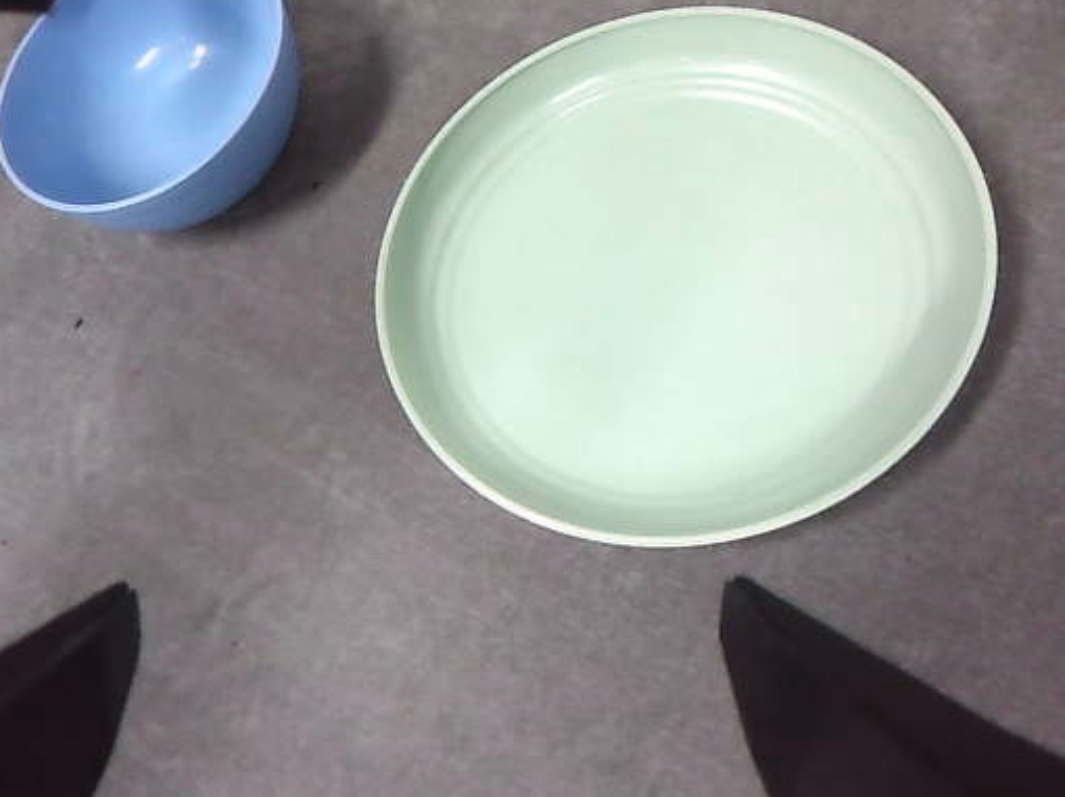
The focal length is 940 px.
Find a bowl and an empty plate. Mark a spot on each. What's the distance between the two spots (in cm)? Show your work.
Bowl: pixel (153, 86), depth ≈ 43.4 cm
Empty plate: pixel (685, 272), depth ≈ 33.4 cm
Offset across the image ≈ 23.8 cm
Depth offset = 43.4 − 33.4 = 10.0 cm
Straight-line distance = √(offset across the image² + depth offset²) = √(23.8² + 10.0²) = 25.8 cm
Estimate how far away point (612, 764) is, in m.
0.29
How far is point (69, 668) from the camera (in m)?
0.10
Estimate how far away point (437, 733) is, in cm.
30.5
